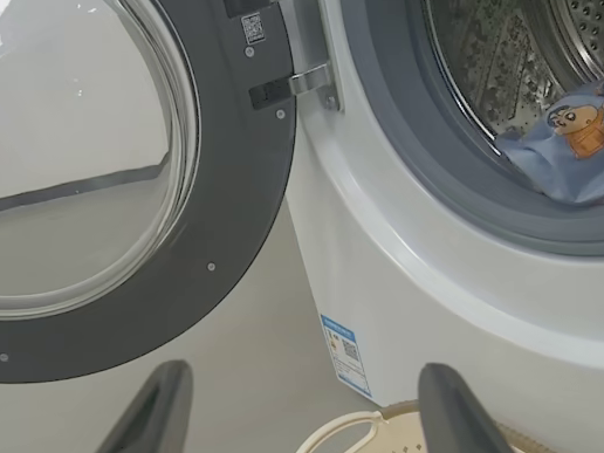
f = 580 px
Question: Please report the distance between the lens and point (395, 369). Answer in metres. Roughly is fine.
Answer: 0.63

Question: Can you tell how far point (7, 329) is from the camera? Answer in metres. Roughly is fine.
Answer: 0.50

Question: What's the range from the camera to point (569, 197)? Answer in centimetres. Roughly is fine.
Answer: 44

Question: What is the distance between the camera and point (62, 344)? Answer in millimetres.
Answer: 521

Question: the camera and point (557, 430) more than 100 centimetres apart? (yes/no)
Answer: No

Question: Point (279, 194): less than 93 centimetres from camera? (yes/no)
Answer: Yes

